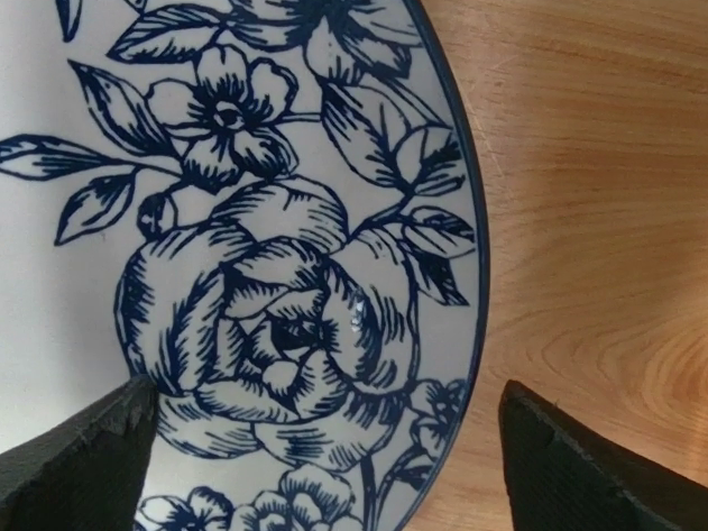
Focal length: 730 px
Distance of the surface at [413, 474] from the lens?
15.2 cm, roughly.

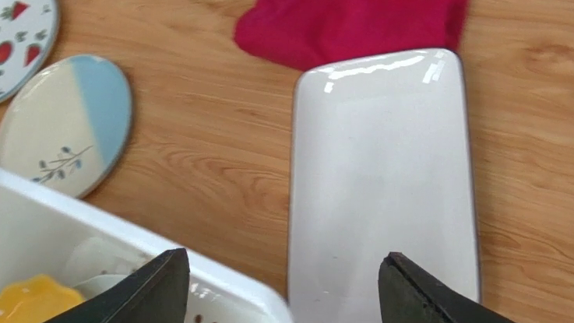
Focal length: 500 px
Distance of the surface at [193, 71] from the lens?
59.1 cm, roughly.

